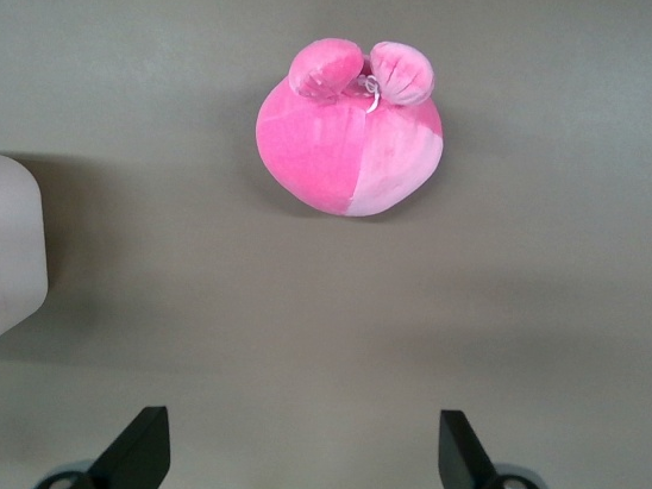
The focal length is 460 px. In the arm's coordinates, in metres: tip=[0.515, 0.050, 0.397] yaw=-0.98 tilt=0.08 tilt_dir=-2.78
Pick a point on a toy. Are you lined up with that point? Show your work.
Toy: at (349, 133)
Going straight down, the gripper lands at: (333, 239)
Error right in the picture ≈ 0.018 m
Error up in the picture ≈ 0.115 m
Picture right, in the arm's axes = (cos(yaw), sin(yaw)) = (cos(-0.98), sin(-0.98)) = (0.557, -0.830)
Picture up, in the arm's axes = (-sin(yaw), cos(yaw)) = (0.830, 0.557)
Move = error right × picture right + error up × picture up = 0.018 × (0.557, -0.830) + 0.115 × (0.830, 0.557) = (0.105, 0.049) m
Target = tip + move = (0.515, 0.050) + (0.105, 0.049) = (0.620, 0.099) m
Length of the move = √(0.105² + 0.049²) = 0.116 m
Lined up (within 0.02 m)? 0.116 ≥ 0.02, so no
